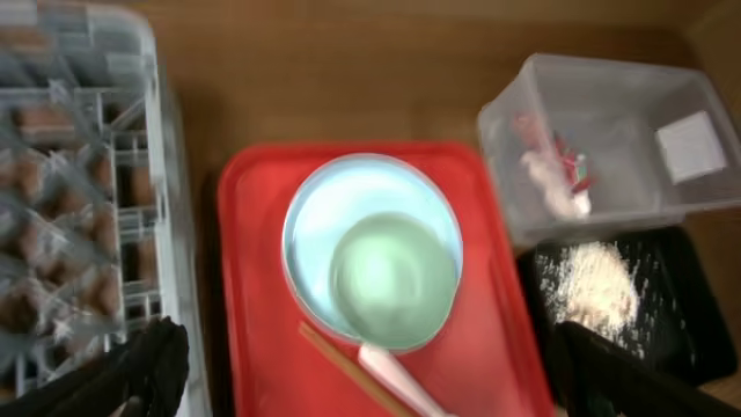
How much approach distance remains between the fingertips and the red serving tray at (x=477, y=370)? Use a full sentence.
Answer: Moving straight along its axis, the tool tip reaches the level of the red serving tray at (x=477, y=370) after 0.200 meters.
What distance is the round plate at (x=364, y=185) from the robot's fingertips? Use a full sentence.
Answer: Distance from the claw tips to the round plate at (x=364, y=185) is estimated at 0.303 meters.
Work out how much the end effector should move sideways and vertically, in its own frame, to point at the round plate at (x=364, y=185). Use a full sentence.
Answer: Aligning the claw with the round plate at (x=364, y=185) in the end effector's frame takes 0.007 meters to the left and 0.079 meters down.
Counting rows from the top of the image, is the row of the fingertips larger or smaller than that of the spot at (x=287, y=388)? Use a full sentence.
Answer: The row number is smaller for the fingertips.
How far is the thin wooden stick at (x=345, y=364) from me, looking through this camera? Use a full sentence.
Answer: The distance from the camera to the thin wooden stick at (x=345, y=364) is 0.341 meters.
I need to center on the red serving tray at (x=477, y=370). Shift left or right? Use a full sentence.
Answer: The red serving tray at (x=477, y=370) is positioned to the gripper's right.
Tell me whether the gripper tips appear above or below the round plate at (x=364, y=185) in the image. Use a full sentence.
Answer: The gripper tips appear below the round plate at (x=364, y=185) in the image.
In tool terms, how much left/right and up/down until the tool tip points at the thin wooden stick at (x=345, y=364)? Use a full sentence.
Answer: Lining up the fingers on the thin wooden stick at (x=345, y=364) means moving them 0.023 meters to the left and 0.204 meters down.
